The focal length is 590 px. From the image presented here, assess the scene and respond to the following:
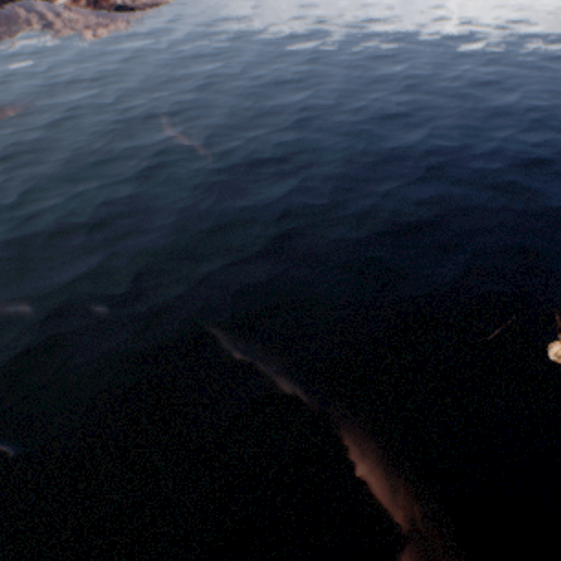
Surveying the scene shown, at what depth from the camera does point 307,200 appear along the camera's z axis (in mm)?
54693

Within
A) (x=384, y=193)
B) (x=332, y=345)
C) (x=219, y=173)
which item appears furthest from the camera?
(x=219, y=173)

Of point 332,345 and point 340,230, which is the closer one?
point 332,345

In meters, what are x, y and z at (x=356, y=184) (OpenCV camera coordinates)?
(7.50, -9.18, 57.13)

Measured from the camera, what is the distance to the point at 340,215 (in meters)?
52.0

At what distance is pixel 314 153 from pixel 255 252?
20.7 m

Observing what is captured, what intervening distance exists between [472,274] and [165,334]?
22.3 m

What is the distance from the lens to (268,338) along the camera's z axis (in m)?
38.4

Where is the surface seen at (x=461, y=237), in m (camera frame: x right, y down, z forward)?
(15.01, -3.57, 47.50)

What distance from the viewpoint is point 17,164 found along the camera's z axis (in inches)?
2570

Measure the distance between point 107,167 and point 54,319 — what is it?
2566cm

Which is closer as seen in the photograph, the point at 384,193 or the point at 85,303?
the point at 85,303

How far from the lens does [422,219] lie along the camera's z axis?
166ft

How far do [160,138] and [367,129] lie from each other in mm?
23280

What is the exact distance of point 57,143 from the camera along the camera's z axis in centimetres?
6959

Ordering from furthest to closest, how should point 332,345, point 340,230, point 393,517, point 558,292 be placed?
1. point 340,230
2. point 558,292
3. point 332,345
4. point 393,517

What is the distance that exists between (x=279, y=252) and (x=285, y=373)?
14.3 meters

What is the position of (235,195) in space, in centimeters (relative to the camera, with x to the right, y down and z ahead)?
(-386, -772, 5649)

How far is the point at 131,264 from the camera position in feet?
155

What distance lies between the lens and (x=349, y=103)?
77332 millimetres

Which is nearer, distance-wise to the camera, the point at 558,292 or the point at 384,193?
the point at 558,292

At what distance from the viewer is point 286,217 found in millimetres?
52248

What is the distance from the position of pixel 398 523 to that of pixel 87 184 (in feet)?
151
